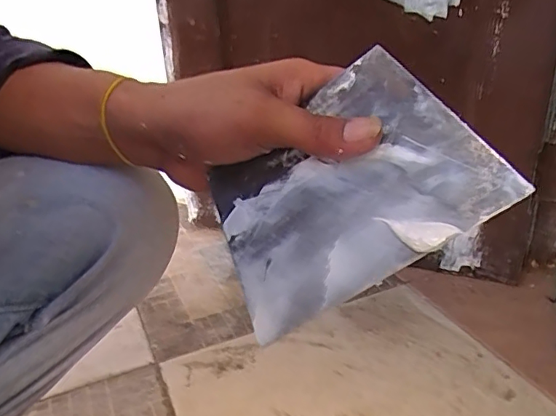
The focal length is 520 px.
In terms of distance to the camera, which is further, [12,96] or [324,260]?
[12,96]

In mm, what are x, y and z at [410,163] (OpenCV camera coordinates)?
(64, -22, 251)

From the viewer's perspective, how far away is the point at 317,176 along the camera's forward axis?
0.887ft

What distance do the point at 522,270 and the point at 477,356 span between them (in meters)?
0.19

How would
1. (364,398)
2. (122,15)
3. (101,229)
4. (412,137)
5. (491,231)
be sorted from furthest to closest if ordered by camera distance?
(122,15) > (491,231) > (364,398) > (101,229) > (412,137)

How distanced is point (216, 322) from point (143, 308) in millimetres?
120

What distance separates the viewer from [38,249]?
1.037 ft

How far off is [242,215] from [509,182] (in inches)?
5.27

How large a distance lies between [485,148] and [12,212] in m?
0.27

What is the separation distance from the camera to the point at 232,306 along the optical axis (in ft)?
2.61

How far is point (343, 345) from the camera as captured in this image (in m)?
0.70

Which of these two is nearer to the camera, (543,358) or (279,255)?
(279,255)

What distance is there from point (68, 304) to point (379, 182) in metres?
0.22

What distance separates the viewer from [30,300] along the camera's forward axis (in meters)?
0.32

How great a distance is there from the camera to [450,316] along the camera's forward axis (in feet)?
2.48

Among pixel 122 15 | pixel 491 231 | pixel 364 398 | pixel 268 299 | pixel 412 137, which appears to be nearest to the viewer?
pixel 412 137

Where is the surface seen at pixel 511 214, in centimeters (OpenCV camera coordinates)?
(33.0, 1.0, 73.9)

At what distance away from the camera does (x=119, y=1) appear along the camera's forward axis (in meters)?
1.34

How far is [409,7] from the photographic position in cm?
70.9

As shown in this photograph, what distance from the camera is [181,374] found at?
66.9 cm

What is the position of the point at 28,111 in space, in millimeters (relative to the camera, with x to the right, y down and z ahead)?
(-154, -59, 322)

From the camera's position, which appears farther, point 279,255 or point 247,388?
point 247,388

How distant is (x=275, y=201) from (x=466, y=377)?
47.2 centimetres
